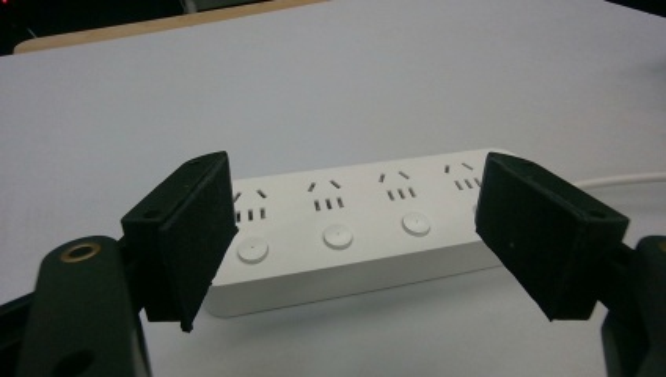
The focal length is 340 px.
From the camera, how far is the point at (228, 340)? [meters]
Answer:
Approx. 0.167 meters
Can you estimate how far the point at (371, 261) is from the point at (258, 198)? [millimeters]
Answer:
Approx. 72 millimeters
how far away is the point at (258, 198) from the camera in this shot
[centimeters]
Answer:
Approx. 19.0 centimeters
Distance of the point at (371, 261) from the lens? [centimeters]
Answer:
Approx. 16.6 centimeters
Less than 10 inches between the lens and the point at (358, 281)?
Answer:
Yes
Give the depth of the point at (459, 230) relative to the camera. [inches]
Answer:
Approx. 7.0 inches
